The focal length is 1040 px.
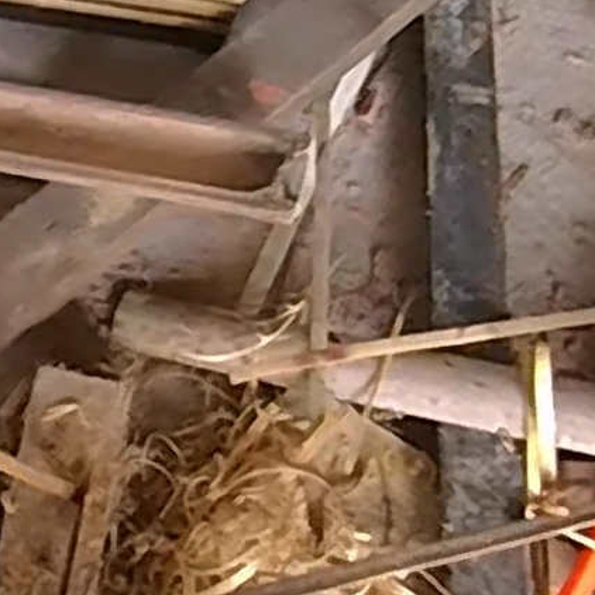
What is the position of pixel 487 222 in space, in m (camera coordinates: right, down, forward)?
(0.133, -0.054, 0.752)

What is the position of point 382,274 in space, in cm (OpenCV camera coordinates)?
(6.3, -1.8, 79.8)

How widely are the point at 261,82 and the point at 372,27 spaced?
0.10 m

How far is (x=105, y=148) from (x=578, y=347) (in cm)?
37.4

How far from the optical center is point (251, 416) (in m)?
0.72

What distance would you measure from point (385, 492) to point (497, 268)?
172 millimetres

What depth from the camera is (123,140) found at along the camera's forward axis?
667mm

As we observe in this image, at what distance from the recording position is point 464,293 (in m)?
0.74

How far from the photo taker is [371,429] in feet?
2.42

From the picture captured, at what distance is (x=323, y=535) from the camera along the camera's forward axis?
0.70m

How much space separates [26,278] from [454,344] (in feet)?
0.95

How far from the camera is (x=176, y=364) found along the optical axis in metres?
0.75

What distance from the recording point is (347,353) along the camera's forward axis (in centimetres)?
69.6

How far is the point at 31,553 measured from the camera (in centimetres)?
63.4

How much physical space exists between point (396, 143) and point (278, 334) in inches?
8.09

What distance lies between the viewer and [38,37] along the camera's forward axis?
824 mm

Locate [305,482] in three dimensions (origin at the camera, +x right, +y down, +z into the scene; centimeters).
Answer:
(0.4, 12.1, 70.4)

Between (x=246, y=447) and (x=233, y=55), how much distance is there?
27.5 centimetres
